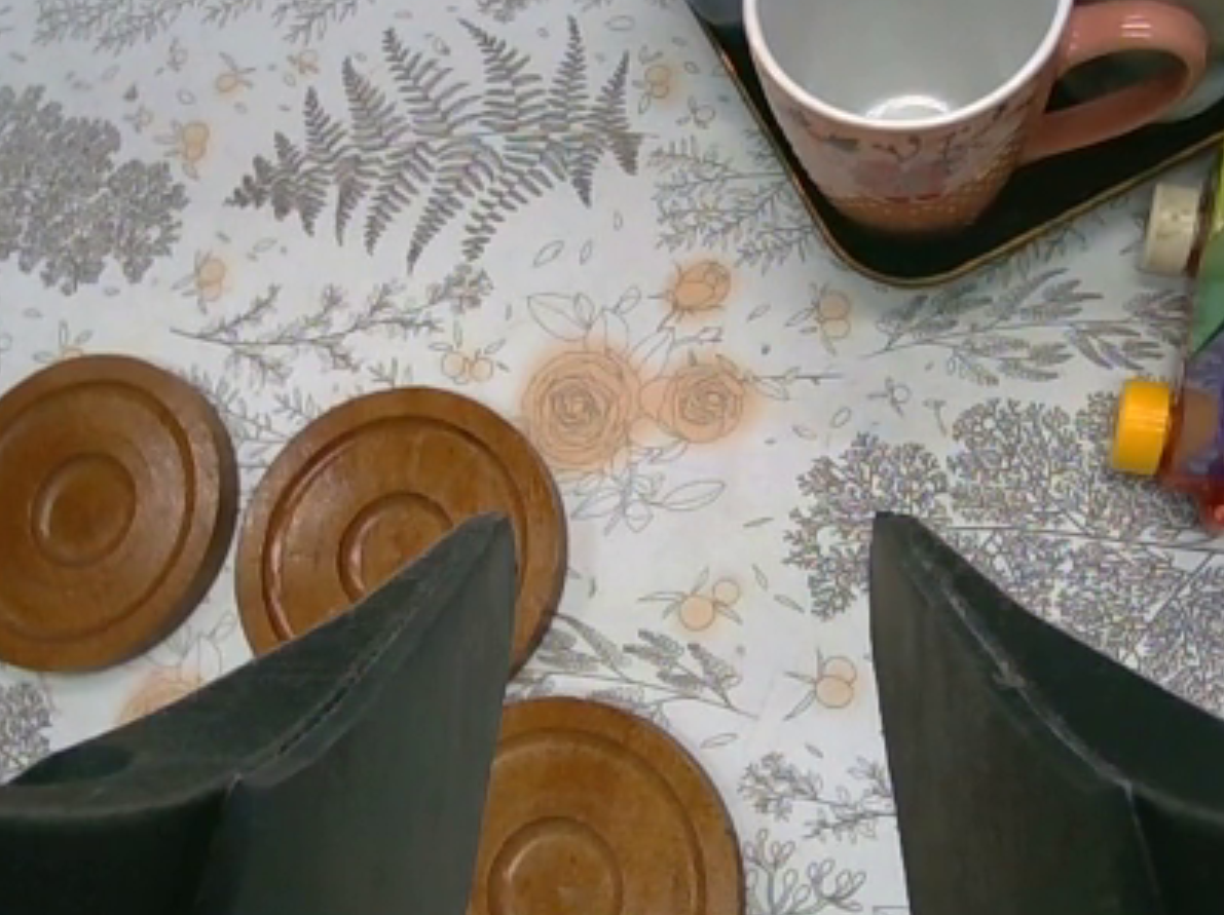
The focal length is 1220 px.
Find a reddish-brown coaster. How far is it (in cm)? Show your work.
Pixel: (94, 485)
Opposite edges: (86, 358), (86, 670)
Span in pixels = 670 - 358 = 312 px
Physical span: about 10.8 cm
Distance from the camera = focal length * physical span / span in pixels = 1220 * 10.8 / 312 = 42.2 cm
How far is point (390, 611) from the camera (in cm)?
10.7
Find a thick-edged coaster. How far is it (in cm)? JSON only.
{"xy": [386, 469], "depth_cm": 39.5}
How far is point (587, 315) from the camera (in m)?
0.41
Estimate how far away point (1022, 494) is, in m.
0.36
